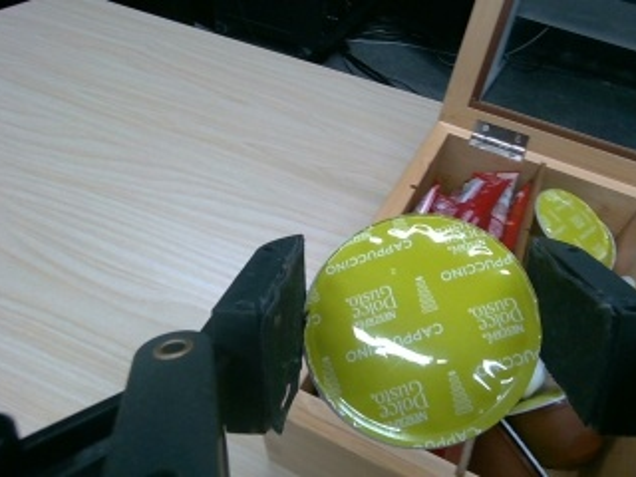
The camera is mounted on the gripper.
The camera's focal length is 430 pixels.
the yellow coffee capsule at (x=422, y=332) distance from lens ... 8 cm
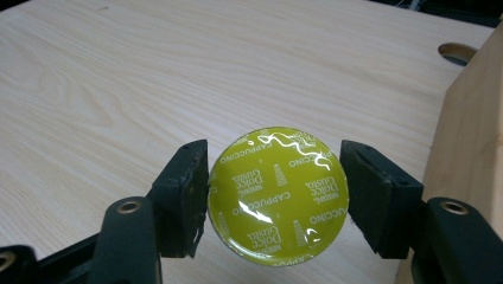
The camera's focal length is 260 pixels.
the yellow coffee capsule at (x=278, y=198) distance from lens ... 8 cm
